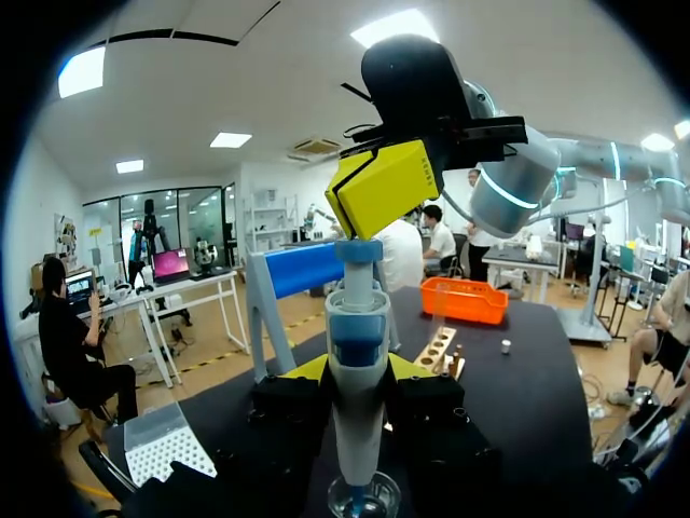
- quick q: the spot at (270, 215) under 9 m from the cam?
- yes
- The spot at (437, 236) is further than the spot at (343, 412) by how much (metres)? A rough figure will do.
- around 2.6 m
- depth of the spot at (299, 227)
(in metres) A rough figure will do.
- around 5.2 m
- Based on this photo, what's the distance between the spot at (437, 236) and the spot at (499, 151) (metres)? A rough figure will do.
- around 2.8 m
